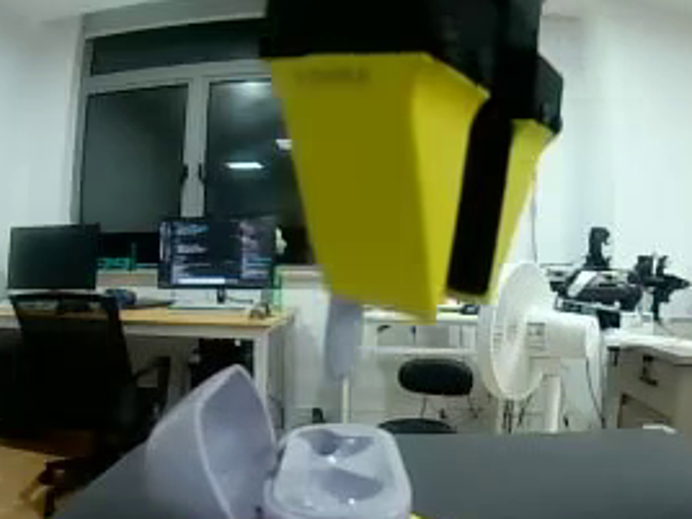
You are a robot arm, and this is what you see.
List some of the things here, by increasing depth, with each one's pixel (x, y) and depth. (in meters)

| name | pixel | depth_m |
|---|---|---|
| white electric fan | [525, 347] | 1.187 |
| black office chair | [78, 370] | 1.768 |
| black office chair | [427, 378] | 2.052 |
| computer monitor | [210, 251] | 2.514 |
| computer monitor | [60, 256] | 2.563 |

